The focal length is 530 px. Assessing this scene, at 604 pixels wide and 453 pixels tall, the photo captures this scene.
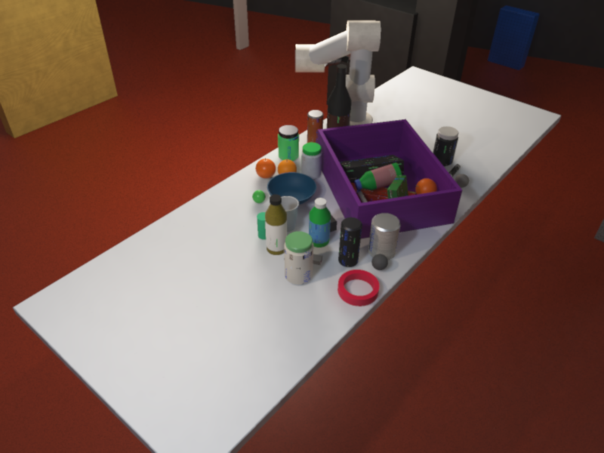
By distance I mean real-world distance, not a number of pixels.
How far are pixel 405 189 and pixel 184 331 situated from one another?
725 millimetres

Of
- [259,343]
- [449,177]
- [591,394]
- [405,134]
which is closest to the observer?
[259,343]

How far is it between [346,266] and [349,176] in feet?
1.121

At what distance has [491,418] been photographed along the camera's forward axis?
6.050 ft

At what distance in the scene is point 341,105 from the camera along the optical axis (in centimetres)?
167.9

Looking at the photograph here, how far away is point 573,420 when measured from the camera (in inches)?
72.56

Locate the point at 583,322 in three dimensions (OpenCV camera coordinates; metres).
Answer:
(1.146, 0.388, 2.171)

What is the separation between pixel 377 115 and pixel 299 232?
86.9 centimetres

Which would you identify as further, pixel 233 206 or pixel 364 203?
pixel 233 206

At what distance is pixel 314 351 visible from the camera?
120.0 cm

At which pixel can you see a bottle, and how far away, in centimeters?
(319, 223), 140.3 centimeters

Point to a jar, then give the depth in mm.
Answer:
(288, 143), 1718 mm

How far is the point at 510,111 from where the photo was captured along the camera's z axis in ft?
6.726

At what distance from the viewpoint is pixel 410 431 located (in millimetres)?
1805

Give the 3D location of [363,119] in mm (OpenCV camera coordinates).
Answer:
(220, -382, 1909)

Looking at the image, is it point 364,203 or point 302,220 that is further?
point 302,220

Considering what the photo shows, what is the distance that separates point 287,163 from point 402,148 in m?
0.409

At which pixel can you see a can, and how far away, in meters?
[314, 125], 1.748 meters

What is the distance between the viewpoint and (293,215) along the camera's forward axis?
146.6cm

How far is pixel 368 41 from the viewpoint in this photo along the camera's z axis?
1704 millimetres
